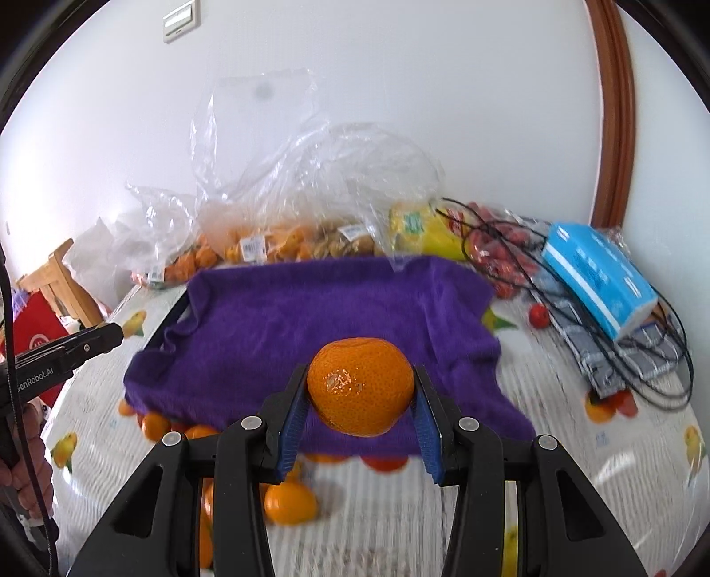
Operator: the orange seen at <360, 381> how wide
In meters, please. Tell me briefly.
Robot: Edge to edge, the orange seen at <360, 381> spans 0.041m.
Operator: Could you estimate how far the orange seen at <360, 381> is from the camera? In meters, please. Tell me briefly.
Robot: The orange seen at <360, 381> is at a depth of 0.096m.
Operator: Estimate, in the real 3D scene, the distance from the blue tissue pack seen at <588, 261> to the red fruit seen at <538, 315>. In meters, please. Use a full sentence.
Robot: Taking depth into account, the blue tissue pack seen at <588, 261> and the red fruit seen at <538, 315> are 0.091m apart.
